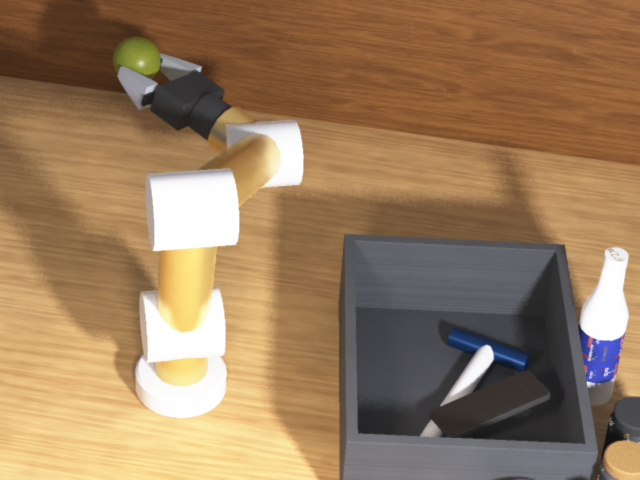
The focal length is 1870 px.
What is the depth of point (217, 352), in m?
2.369
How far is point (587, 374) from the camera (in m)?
2.442
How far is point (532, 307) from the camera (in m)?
2.597
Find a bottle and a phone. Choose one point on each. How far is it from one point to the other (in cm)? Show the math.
Bottle: pixel (604, 327), depth ~ 238.9 cm
Phone: pixel (489, 405), depth ~ 238.1 cm
Difference across the image ~ 17.7 cm
Depth difference = 238.9 - 238.1 = 0.8 cm
Total distance = sqrt(difference across the image**2 + depth difference**2) = sqrt(17.7**2 + 0.8**2) = 17.7 cm
